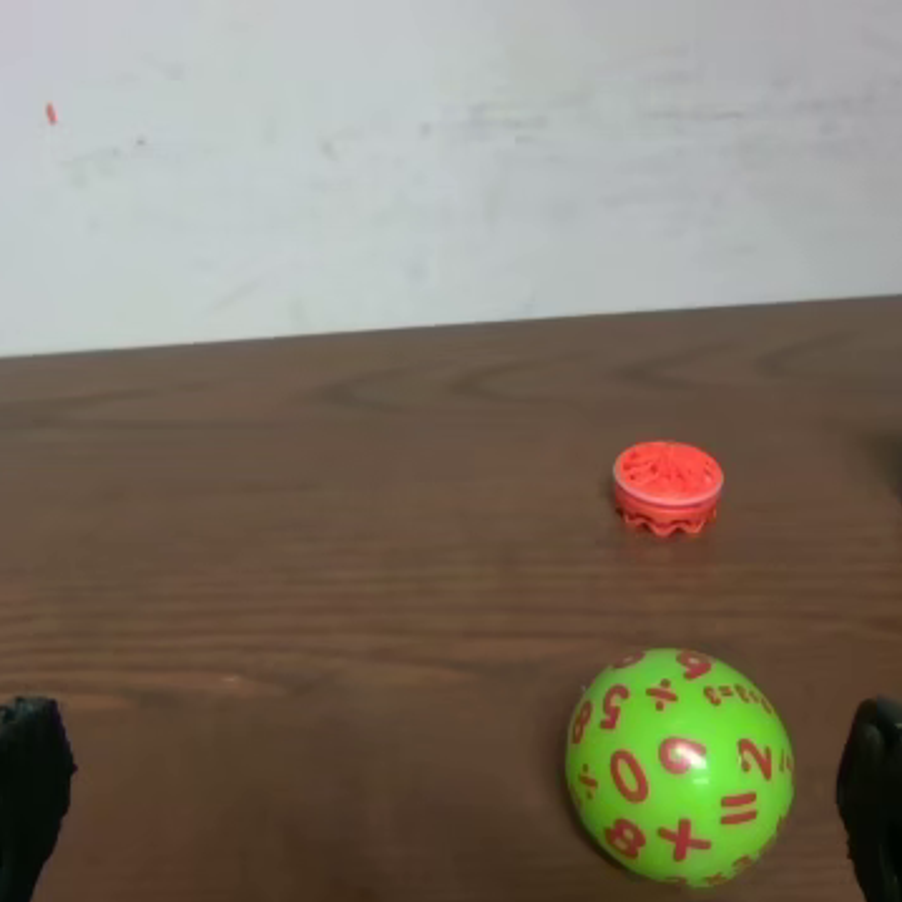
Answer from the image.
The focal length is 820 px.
Operator: Suppose the gripper picks items starting from the bottom of the frame and working up. Which of the orange disc or the green ball does it pick first?
1) the green ball
2) the orange disc
Robot: 1
Operator: Swinging the camera right or left would put the green ball farther from the centre of view. Which is it?
1) right
2) left
Robot: 2
Operator: If this photo were flipped upside down, would the orange disc appear above the green ball?
1) no
2) yes
Robot: 1
Operator: Would a small pan to the left move the orange disc closer to the edge of the picture?
1) yes
2) no
Robot: 1
